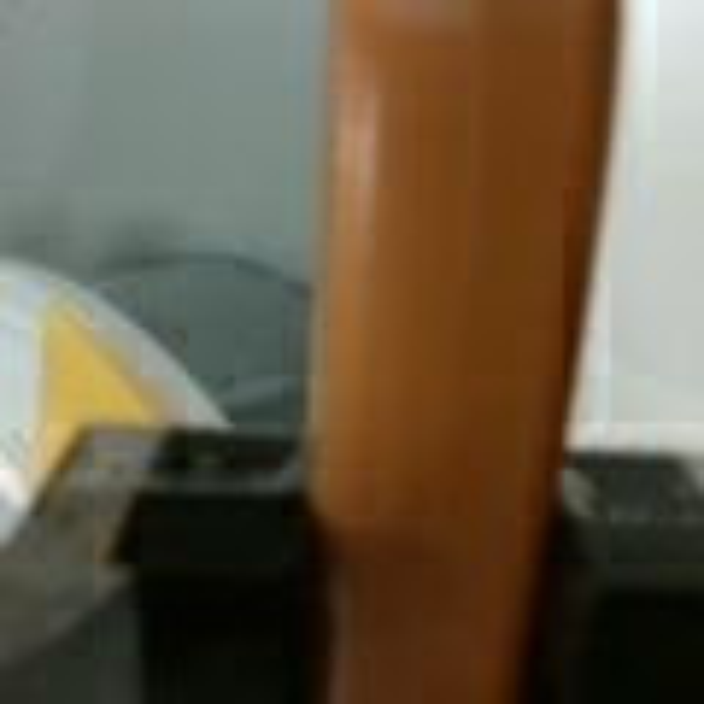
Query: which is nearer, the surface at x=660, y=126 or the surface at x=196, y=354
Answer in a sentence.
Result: Of the surface at x=196, y=354 and the surface at x=660, y=126, the one nearer the lens is the surface at x=660, y=126.
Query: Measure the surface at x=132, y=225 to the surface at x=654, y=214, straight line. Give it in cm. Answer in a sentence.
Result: The segment joining the surface at x=132, y=225 and the surface at x=654, y=214 has a length of 19.7 cm.
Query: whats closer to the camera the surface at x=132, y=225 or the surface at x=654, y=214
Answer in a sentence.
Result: Of the surface at x=654, y=214 and the surface at x=132, y=225, the one nearer the lens is the surface at x=654, y=214.
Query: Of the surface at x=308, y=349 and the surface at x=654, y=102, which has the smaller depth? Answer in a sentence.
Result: Weighing the surface at x=308, y=349 against the surface at x=654, y=102 for camera distance, the nearer is the surface at x=654, y=102.
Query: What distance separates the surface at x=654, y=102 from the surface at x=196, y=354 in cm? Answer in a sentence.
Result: A straight line from the surface at x=654, y=102 to the surface at x=196, y=354 would be 14.3 cm long.
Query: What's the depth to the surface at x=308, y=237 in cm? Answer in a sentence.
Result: The surface at x=308, y=237 has a depth from the camera of 28.8 cm.
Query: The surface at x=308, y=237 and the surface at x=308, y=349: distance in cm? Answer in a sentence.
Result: The actual distance between the surface at x=308, y=237 and the surface at x=308, y=349 is close to 3.8 cm.
